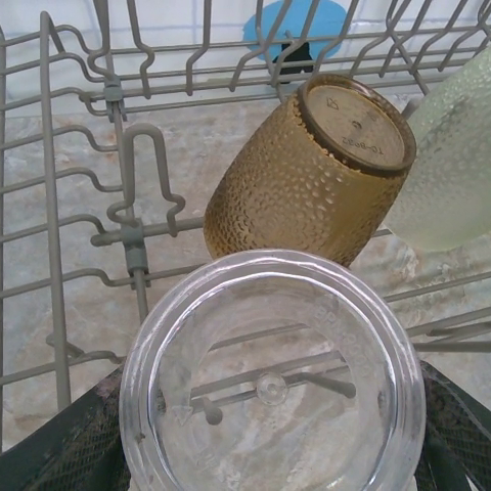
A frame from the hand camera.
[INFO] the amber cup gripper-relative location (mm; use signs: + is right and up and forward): (+13, +34, +62)
